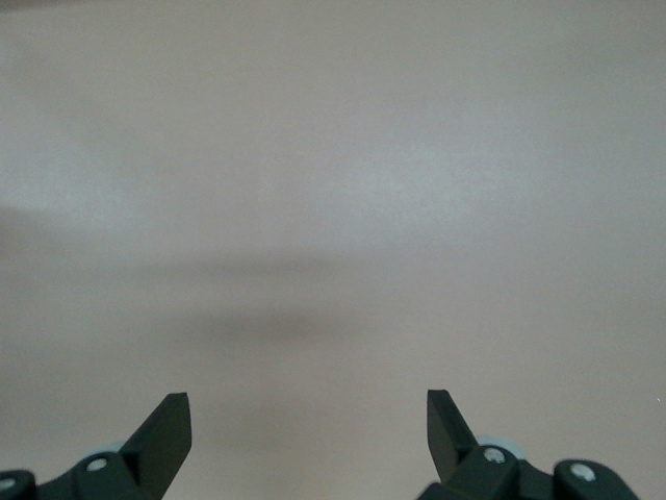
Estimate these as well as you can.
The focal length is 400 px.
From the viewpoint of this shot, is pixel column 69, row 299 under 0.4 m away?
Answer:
no
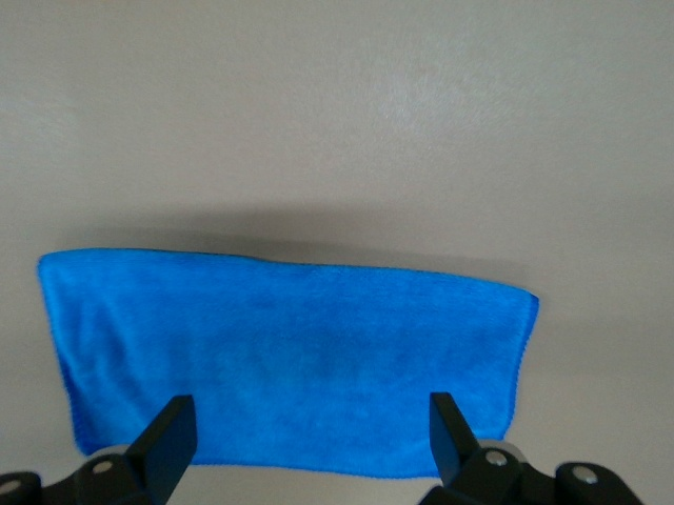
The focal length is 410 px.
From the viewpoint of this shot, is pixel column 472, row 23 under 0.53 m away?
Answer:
yes
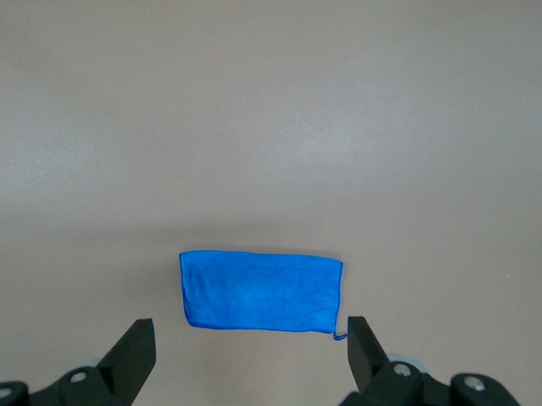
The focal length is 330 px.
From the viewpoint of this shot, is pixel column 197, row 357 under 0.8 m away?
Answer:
yes
